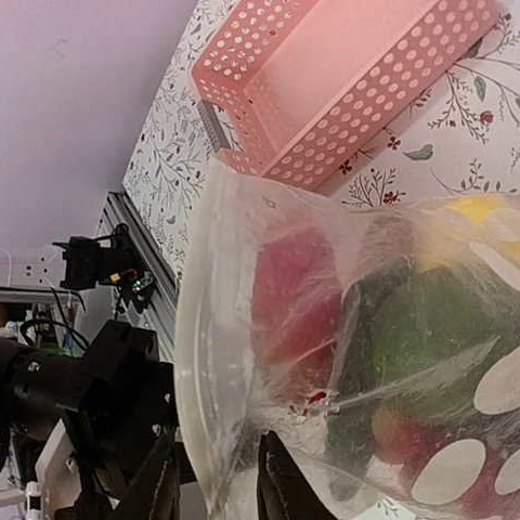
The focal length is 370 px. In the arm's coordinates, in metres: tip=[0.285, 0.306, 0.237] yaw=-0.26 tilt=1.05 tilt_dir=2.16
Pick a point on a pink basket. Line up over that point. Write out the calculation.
Pink basket: at (310, 76)
Where the gripper would land: (457, 353)
Gap right in the picture ≈ -0.110 m
Gap up in the picture ≈ 0.293 m
Picture right, in the arm's axes = (cos(yaw), sin(yaw)) = (cos(-0.26), sin(-0.26)) = (0.966, -0.257)
Picture up, in the arm's axes = (-sin(yaw), cos(yaw)) = (0.257, 0.966)
Move = gap right × picture right + gap up × picture up = -0.110 × (0.966, -0.257) + 0.293 × (0.257, 0.966) = (-0.031, 0.311) m
Goal = tip + move = (0.285, 0.306) + (-0.031, 0.311) = (0.254, 0.617) m
Distance to move = √((-0.031)² + 0.311²) = 0.313 m
Lined up before the move (within 0.02 m)? 0.313 ≥ 0.02, so no
